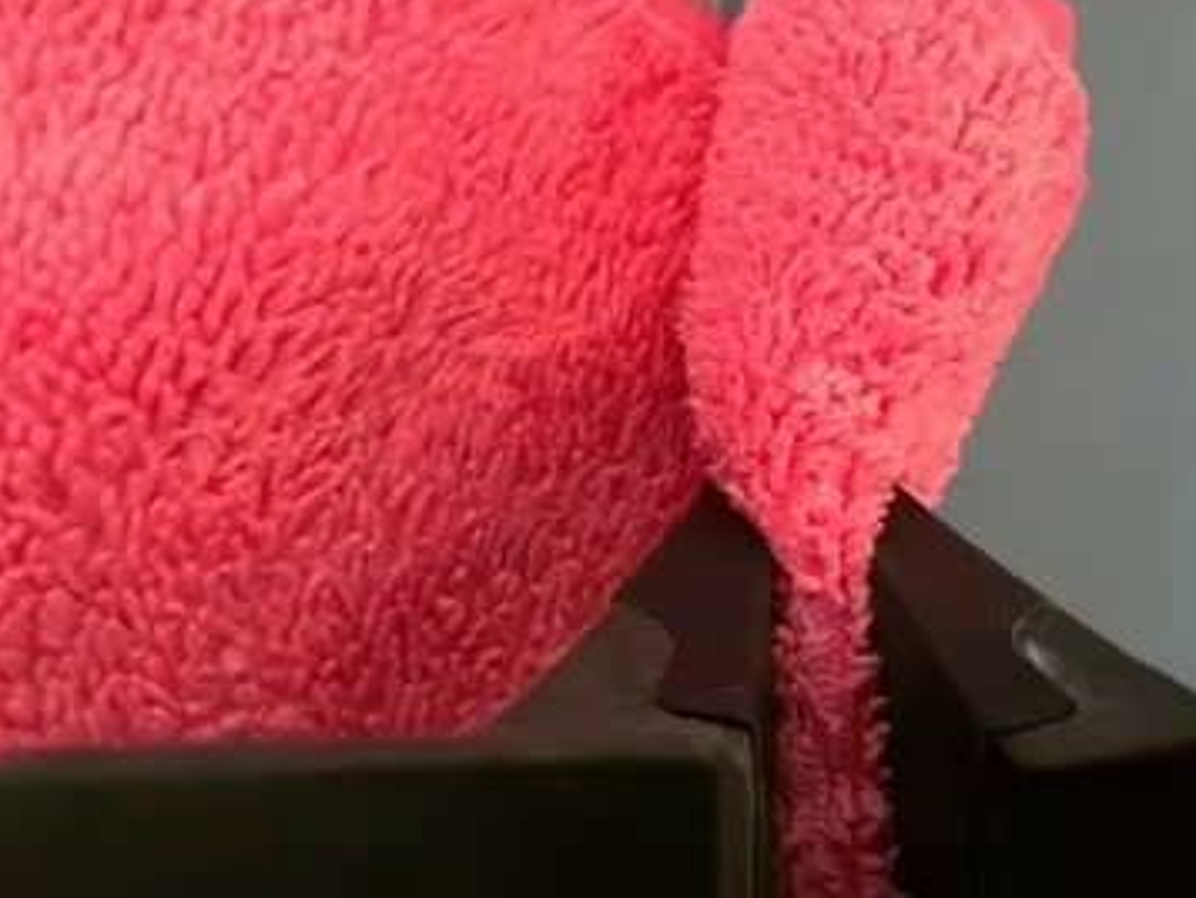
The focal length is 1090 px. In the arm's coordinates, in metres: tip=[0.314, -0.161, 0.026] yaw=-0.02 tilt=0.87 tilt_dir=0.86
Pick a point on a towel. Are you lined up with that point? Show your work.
Towel: pixel (222, 323)
Spot straight below the gripper: (799, 521)
Error right in the picture: about -0.052 m
Error up in the picture: about 0.017 m
Picture right, in the arm's axes = (cos(yaw), sin(yaw)) = (cos(-0.02), sin(-0.02)) = (1.000, -0.020)
Picture up, in the arm's axes = (-sin(yaw), cos(yaw)) = (0.020, 1.000)
Move = error right * picture right + error up * picture up = -0.052 * (1.000, -0.020) + 0.017 * (0.020, 1.000) = (-0.052, 0.018) m
Target = tip + move = (0.314, -0.161) + (-0.052, 0.018) = (0.262, -0.143) m
Length of the move = sqrt((-0.052)^2 + 0.018^2) = 0.055 m
Lined up (within 0.02 m)? 0.055 >= 0.02, so no
